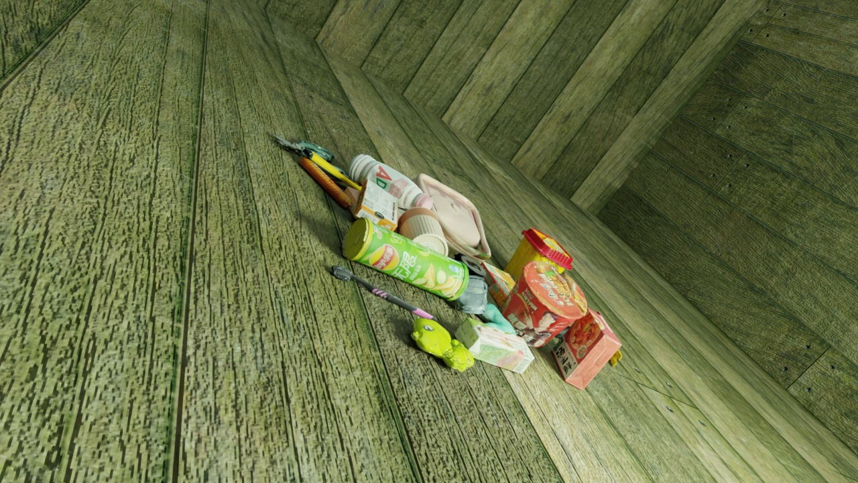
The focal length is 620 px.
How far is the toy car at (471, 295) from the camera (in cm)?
109.3
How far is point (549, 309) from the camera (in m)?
1.073
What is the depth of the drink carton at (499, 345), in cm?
96.8
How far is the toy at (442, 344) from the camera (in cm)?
87.0
